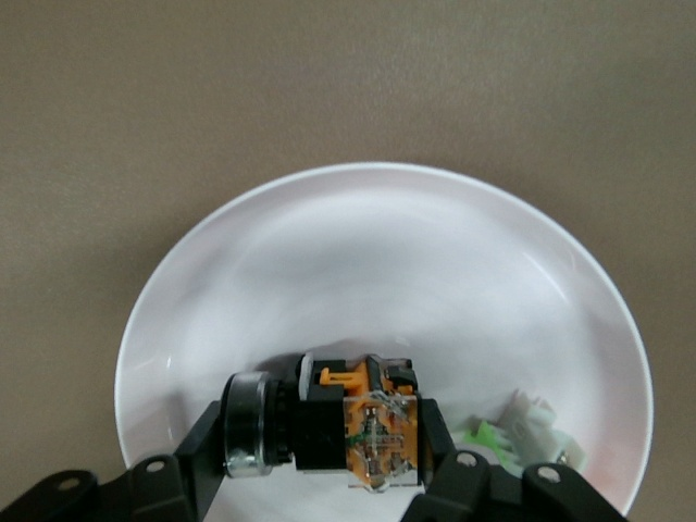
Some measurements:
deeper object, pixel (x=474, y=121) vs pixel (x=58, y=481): pixel (x=474, y=121)
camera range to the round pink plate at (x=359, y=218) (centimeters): 14.1
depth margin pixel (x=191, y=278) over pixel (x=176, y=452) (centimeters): 2.5
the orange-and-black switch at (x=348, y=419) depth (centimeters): 13.3
